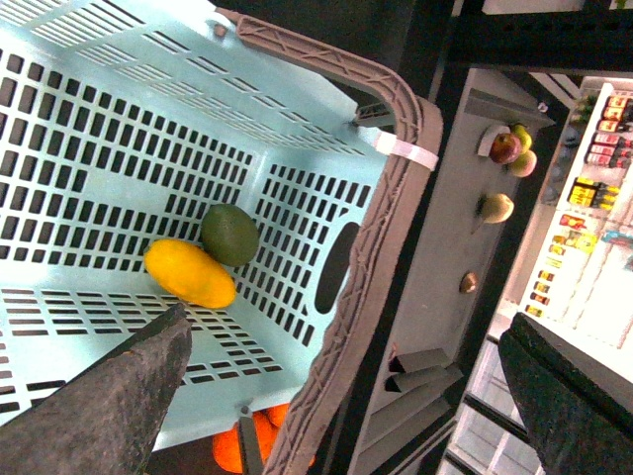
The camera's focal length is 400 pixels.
Query: Suppose the picture is mirrored top-to-bottom. Is the brown handle at pixel 366,268 then to the right or left of the mango at pixel 191,273?
Result: Right.
Query: In a re-render with exponential distance fog, which would show stronger contrast, the mango at pixel 191,273 or the brown handle at pixel 366,268?
Result: The brown handle.
Query: Is it true or false that the mango at pixel 191,273 lies on the side of the brown handle at pixel 366,268 opposite the left?
Result: False.
Query: If a radar at the camera scanned the scene, which of the brown handle at pixel 366,268 or the mango at pixel 191,273 would give the shorter echo delay?
Result: The brown handle.
